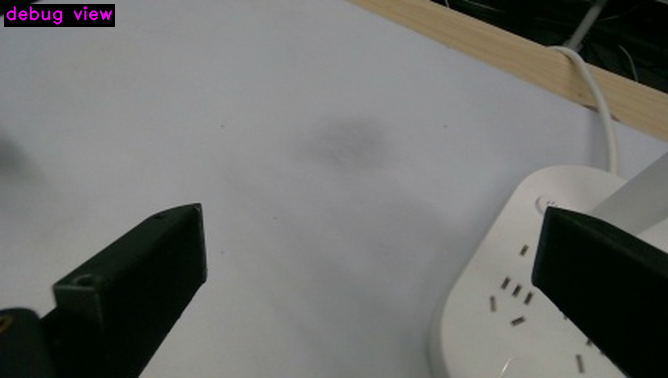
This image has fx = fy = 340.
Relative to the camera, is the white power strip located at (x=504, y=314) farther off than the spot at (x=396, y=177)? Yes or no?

No.

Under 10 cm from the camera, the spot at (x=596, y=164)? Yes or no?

No.

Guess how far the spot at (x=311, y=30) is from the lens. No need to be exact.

Approx. 36 cm.

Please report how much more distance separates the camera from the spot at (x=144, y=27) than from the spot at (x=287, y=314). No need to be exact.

Approx. 16 cm.

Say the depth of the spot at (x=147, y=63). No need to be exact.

Approx. 33 cm.

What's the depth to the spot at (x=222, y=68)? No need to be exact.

Approx. 33 cm.

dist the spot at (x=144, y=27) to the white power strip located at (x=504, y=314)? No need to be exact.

Approx. 42 cm.

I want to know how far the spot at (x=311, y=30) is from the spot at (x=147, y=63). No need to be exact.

Approx. 17 cm.

